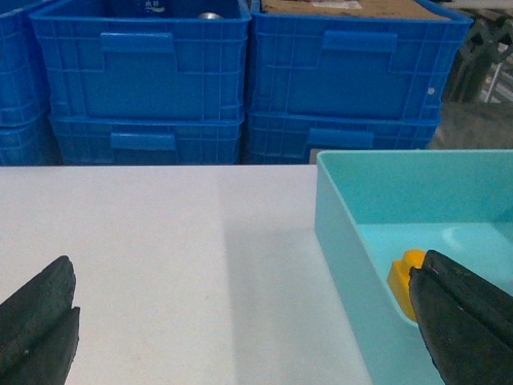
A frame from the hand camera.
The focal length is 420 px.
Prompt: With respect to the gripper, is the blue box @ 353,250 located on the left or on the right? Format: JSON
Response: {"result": "right"}

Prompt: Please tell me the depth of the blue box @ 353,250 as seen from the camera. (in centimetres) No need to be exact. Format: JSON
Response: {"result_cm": 35}

